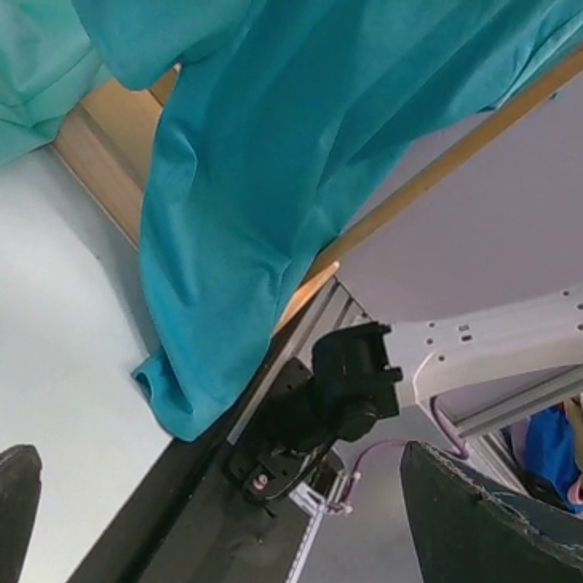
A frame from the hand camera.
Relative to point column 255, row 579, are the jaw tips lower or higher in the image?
higher
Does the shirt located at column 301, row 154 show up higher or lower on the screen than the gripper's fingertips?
higher
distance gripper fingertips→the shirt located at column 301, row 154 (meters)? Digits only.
0.448
